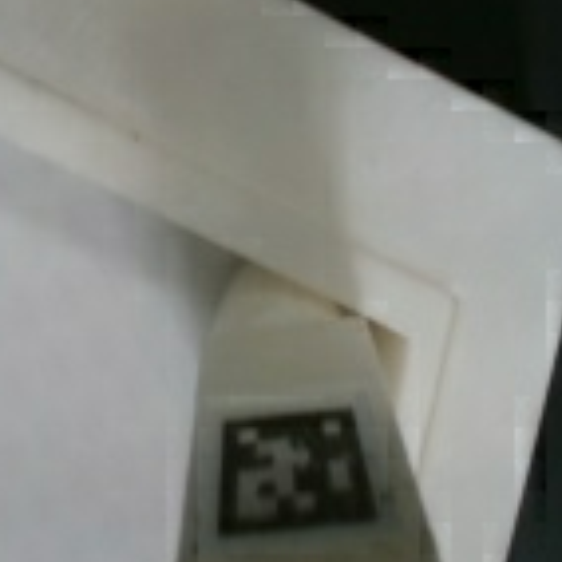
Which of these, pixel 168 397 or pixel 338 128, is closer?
pixel 338 128

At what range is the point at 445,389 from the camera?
0.121 m

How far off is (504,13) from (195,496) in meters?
0.098

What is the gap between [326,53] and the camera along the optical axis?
0.111m

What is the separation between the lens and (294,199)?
0.114 meters

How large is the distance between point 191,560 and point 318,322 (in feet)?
0.177

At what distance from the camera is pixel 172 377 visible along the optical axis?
14.4cm

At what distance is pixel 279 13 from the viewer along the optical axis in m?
0.109

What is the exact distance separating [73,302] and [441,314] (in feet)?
0.263

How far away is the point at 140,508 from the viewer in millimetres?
149

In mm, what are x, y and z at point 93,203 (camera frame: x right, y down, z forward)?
(-41, -10, 137)

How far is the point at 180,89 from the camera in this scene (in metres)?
0.110

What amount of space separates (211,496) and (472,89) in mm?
91

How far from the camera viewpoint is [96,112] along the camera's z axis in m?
0.110

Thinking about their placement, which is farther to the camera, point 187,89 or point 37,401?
point 37,401

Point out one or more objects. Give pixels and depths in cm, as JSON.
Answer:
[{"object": "leg", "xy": [302, 484], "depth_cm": 7.8}]

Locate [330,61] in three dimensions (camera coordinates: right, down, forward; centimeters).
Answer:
(0.9, -2.2, 11.1)
